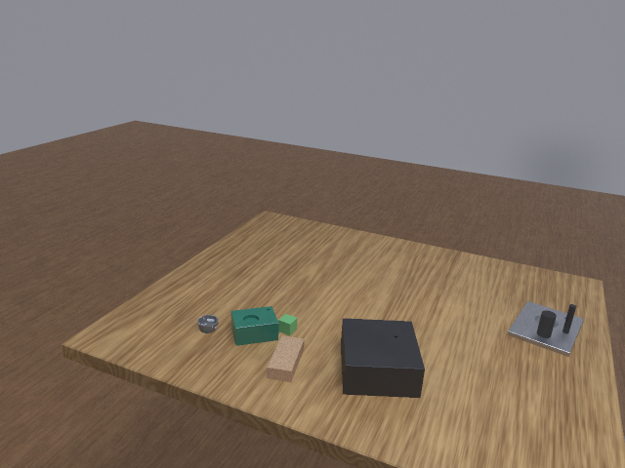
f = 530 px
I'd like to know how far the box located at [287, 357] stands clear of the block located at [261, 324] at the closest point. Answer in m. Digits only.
0.018
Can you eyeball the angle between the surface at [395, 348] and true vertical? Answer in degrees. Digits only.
90
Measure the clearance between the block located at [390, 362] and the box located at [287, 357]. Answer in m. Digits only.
0.064
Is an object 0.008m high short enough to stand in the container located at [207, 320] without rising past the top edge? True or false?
True
